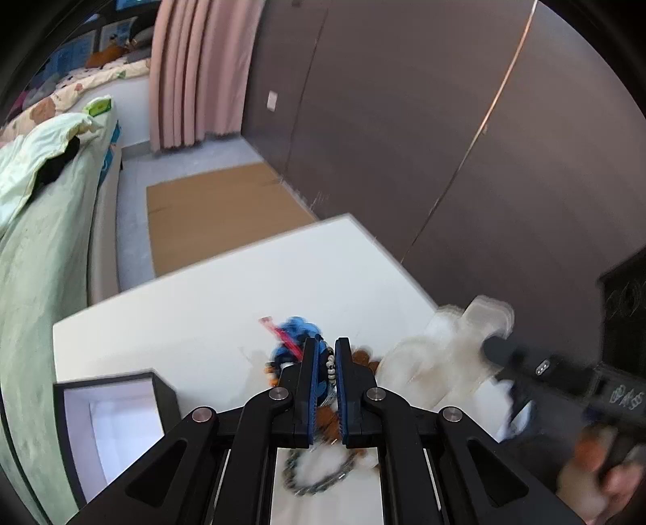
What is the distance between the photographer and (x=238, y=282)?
25.6 centimetres

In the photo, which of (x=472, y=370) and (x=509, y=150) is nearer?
(x=472, y=370)

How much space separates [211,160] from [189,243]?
0.677 metres

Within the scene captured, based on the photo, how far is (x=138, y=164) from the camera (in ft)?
3.435

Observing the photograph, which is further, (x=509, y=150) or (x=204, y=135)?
(x=204, y=135)

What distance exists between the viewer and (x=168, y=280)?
9.21 inches

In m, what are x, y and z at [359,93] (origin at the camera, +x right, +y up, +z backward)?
(0.111, 0.598, -0.625)

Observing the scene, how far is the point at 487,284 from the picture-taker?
52.8 centimetres

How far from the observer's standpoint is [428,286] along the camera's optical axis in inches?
27.23

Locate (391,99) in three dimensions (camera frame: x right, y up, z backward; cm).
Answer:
(19.0, 51.8, -55.2)

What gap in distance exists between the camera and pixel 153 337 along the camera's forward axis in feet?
0.632

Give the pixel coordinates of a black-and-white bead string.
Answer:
(331,366)

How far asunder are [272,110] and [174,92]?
58.2cm

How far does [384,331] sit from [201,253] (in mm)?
751

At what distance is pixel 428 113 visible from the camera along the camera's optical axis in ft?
1.603

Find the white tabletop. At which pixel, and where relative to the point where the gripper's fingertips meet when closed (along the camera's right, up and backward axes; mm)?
(226,283), offset (-104, 32, -120)

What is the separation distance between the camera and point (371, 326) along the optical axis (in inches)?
10.27

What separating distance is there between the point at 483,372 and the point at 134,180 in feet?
4.956

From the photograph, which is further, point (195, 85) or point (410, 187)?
point (195, 85)

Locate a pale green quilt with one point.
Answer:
[45, 226]
